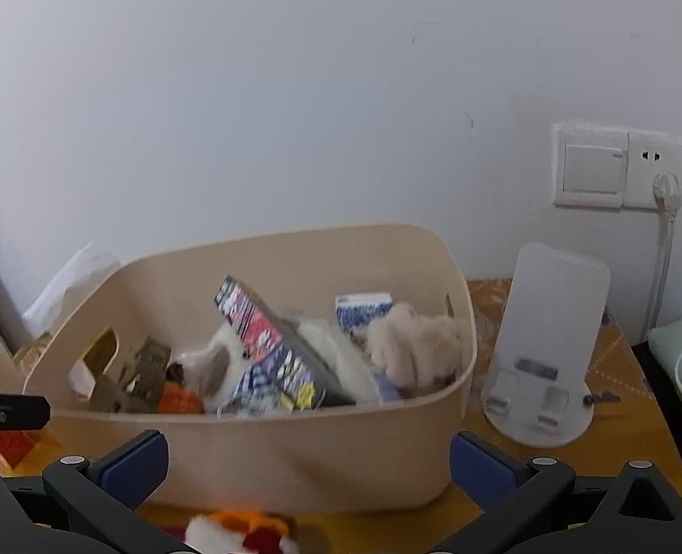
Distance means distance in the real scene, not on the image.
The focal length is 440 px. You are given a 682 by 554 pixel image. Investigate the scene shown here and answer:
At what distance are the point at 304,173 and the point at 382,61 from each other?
0.123m

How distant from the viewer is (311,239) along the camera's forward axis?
31.1 centimetres

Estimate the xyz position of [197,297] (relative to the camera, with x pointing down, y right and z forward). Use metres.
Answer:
(0.015, -0.116, 0.343)

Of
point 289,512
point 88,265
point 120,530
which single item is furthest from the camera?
point 88,265

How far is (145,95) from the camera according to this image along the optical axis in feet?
1.153

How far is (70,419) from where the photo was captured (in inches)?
7.10

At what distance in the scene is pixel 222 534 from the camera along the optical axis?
17.6 cm

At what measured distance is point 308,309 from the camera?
340mm

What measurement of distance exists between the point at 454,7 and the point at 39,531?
381 millimetres

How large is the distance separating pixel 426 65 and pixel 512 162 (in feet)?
0.356

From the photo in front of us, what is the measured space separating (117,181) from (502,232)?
1.227 ft

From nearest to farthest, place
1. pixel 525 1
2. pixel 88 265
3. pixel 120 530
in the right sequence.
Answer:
pixel 120 530 < pixel 525 1 < pixel 88 265

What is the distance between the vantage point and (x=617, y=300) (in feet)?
1.285

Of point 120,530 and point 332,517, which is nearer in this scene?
point 120,530

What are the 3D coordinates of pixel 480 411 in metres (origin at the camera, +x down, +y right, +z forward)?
(0.086, 0.092, 0.266)

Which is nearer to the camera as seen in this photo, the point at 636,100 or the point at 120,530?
the point at 120,530

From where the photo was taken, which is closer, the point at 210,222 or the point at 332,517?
the point at 332,517

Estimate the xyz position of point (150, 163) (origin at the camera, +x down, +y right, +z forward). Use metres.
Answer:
(-0.114, -0.180, 0.385)

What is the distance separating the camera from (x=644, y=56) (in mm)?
283

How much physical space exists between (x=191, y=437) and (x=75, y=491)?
0.108 m

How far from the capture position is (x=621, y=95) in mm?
303

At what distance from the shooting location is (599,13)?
0.275 metres

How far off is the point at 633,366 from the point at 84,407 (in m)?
0.405
